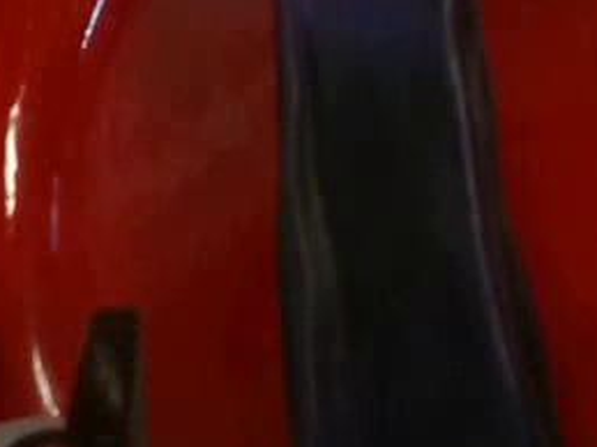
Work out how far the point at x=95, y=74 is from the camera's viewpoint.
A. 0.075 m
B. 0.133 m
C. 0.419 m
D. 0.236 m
D. 0.236 m

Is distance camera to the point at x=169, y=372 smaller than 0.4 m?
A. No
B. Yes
B. Yes

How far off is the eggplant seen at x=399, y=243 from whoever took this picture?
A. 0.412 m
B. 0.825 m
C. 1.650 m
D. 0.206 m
D. 0.206 m

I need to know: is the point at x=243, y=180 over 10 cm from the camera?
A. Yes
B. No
A. Yes

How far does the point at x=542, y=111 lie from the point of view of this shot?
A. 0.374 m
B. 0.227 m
B. 0.227 m

